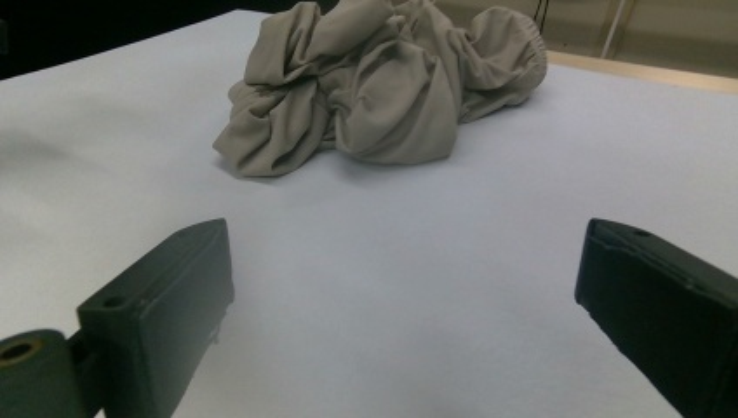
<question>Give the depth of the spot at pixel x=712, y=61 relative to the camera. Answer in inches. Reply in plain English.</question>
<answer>Looks like 45.2 inches.</answer>
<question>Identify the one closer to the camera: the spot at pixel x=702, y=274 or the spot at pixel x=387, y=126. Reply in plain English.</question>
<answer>The nearer one is the spot at pixel x=702, y=274.</answer>
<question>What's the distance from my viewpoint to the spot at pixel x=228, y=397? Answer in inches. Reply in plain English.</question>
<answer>Around 5.6 inches.</answer>
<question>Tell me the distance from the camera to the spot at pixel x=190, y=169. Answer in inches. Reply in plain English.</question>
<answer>10.2 inches.</answer>
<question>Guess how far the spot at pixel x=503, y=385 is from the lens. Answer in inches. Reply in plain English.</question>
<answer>The camera is 5.6 inches from the spot at pixel x=503, y=385.</answer>
